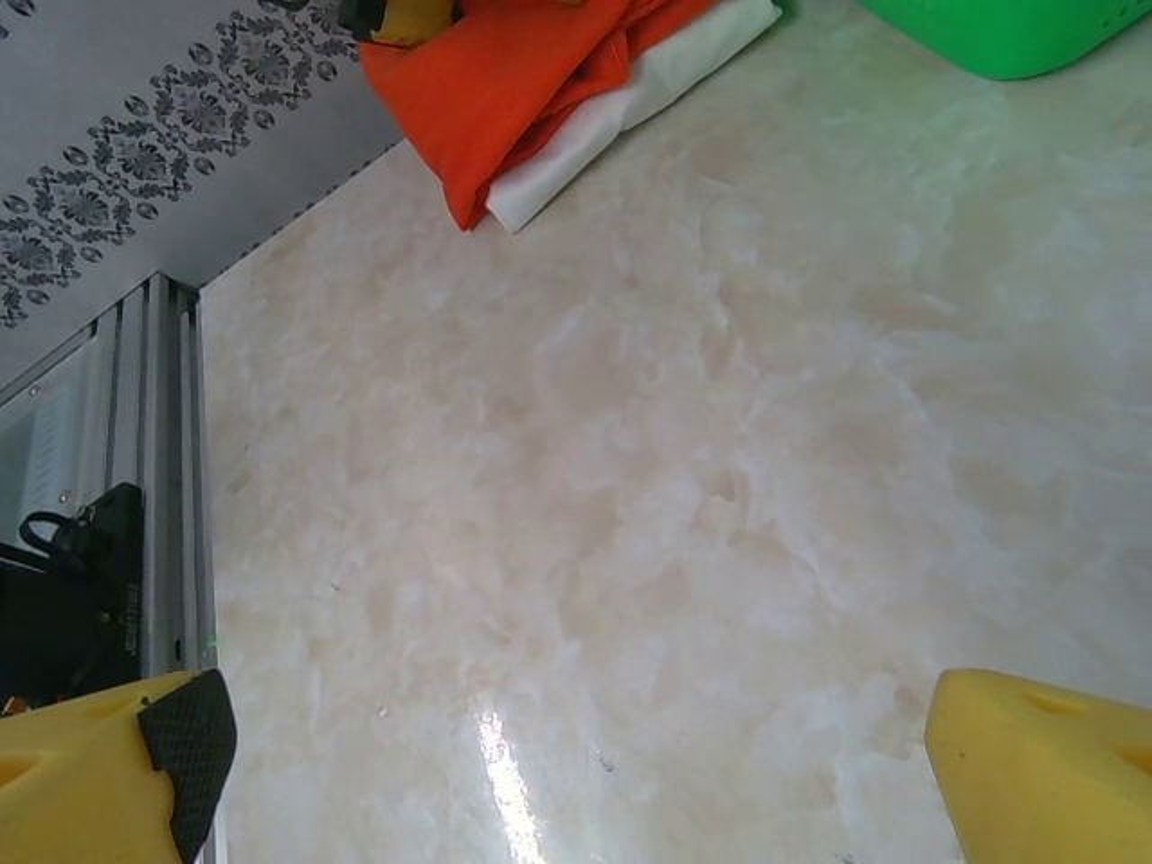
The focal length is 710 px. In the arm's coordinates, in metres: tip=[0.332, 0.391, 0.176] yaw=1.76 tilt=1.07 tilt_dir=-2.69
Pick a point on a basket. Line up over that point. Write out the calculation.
Basket: pixel (1008, 36)
Going straight down, the gripper lands at: (801, 800)
Gap right in the image ≈ 0.130 m
Gap up in the image ≈ 0.256 m
Image right, in the arm's axes = (cos(yaw), sin(yaw)) = (cos(1.76), sin(1.76)) = (-0.188, 0.982)
Image up, in the arm's axes = (-sin(yaw), cos(yaw)) = (-0.982, -0.188)
Move = gap right × image right + gap up × image up = 0.130 × (-0.188, 0.982) + 0.256 × (-0.982, -0.188) = (-0.276, 0.080) m
New position = tip + move = (0.332, 0.391) + (-0.276, 0.080) = (0.056, 0.471) m
Length of the move = √((-0.276)² + 0.080²) = 0.287 m
Already lined up (within 0.02 m)? 0.287 ≥ 0.02, so no
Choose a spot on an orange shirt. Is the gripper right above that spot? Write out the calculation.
Orange shirt: pixel (522, 90)
Going straight down, the gripper lands at: (801, 800)
Gap right in the image ≈ -0.073 m
Gap up in the image ≈ 0.322 m
Image right, in the arm's axes = (cos(yaw), sin(yaw)) = (cos(1.76), sin(1.76)) = (-0.188, 0.982)
Image up, in the arm's axes = (-sin(yaw), cos(yaw)) = (-0.982, -0.188)
Move = gap right × image right + gap up × image up = -0.073 × (-0.188, 0.982) + 0.322 × (-0.982, -0.188) = (-0.302, -0.132) m
New position = tip + move = (0.332, 0.391) + (-0.302, -0.132) = (0.030, 0.259) m
Length of the move = √((-0.302)² + (-0.132)²) = 0.330 m
Lined up (within 0.02 m)? 0.330 ≥ 0.02, so no
